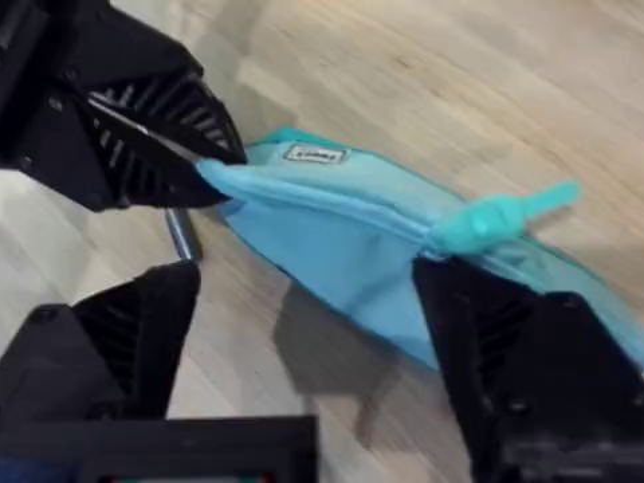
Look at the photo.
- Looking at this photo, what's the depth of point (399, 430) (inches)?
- 11.3 inches.
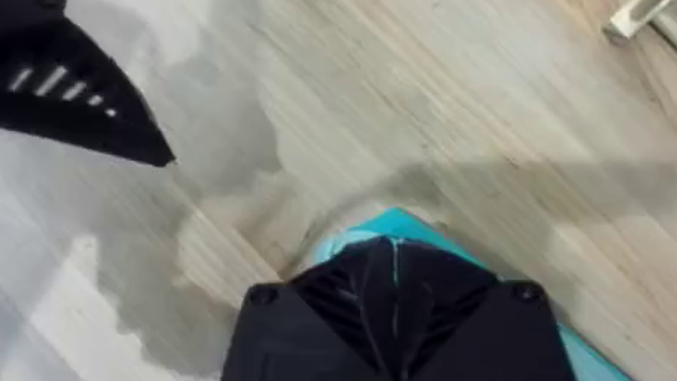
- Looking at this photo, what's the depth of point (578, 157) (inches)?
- 11.9 inches.
